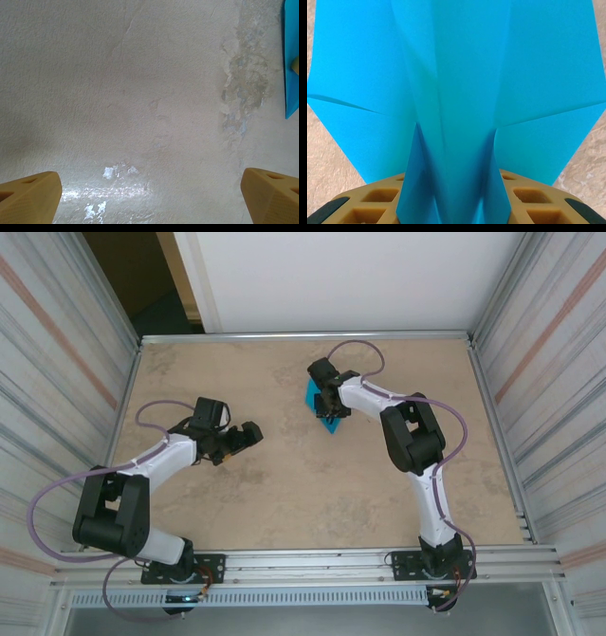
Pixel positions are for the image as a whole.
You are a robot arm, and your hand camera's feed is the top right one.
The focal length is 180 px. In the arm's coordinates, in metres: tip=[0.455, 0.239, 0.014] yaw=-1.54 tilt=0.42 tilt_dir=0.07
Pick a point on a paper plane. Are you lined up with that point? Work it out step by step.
Paper plane: at (456, 70)
Going straight down, the gripper lands at: (456, 177)
Error right in the image: about 0.000 m
Error up in the image: about 0.052 m
Image right, in the arm's axes = (cos(yaw), sin(yaw)) = (cos(-1.54), sin(-1.54)) = (0.031, -1.000)
Image up, in the arm's axes = (-sin(yaw), cos(yaw)) = (1.000, 0.031)
Move = error right * image right + error up * image up = 0.000 * (0.031, -1.000) + 0.052 * (1.000, 0.031) = (0.052, 0.002) m
Target = tip + move = (0.455, 0.239) + (0.052, 0.002) = (0.507, 0.241) m
Distance to move = sqrt(0.052^2 + 0.002^2) = 0.052 m
Lined up (within 0.02 m)? 0.052 >= 0.02, so no
